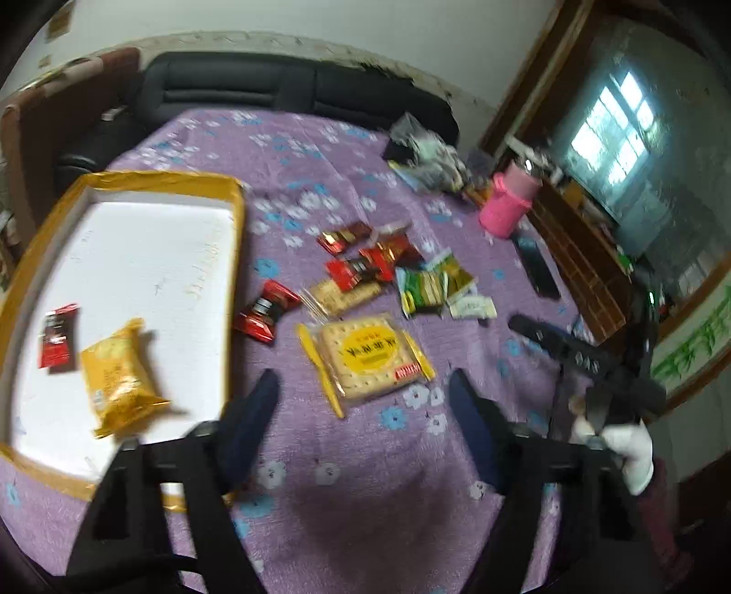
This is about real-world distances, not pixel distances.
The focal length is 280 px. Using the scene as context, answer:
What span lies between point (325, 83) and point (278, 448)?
147.7 cm

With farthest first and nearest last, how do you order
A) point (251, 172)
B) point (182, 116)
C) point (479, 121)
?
1. point (479, 121)
2. point (182, 116)
3. point (251, 172)

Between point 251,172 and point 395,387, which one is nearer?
point 395,387

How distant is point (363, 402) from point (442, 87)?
1832 mm

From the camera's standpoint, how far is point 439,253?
0.371m

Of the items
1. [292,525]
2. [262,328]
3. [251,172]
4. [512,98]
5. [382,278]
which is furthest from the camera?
[512,98]

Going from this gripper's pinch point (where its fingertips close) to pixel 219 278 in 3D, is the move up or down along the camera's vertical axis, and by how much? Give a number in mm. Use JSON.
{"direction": "up", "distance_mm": 56}

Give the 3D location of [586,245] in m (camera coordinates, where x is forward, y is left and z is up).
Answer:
(0.808, -0.860, 0.216)

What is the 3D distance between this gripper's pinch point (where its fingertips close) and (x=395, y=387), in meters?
0.115

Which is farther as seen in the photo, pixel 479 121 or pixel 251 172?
pixel 479 121

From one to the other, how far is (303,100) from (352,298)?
1.291 metres

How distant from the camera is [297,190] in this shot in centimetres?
33.6

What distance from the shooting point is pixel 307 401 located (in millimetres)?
200

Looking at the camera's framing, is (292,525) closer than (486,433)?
No

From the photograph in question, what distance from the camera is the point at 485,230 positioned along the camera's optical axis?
49.2 centimetres

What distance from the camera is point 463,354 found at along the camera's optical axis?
284mm

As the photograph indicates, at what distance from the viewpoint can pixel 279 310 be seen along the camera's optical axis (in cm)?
23.4

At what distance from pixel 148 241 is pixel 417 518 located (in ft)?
1.153

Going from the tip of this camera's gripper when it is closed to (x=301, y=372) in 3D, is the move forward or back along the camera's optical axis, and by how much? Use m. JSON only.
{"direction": "forward", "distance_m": 0.084}

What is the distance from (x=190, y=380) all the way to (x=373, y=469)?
0.490 feet

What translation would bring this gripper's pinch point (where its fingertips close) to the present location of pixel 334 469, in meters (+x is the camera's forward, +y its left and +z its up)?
(0.042, 0.019, -0.084)

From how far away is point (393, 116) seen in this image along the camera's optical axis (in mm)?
1254

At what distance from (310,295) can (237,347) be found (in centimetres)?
8.1

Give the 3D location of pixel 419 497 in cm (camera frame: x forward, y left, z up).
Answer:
(17.5, -4.4, -15.1)

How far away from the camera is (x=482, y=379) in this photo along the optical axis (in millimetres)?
268

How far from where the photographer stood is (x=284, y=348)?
0.729 ft

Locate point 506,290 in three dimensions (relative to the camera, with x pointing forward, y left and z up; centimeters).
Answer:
(38.6, -21.9, 1.6)
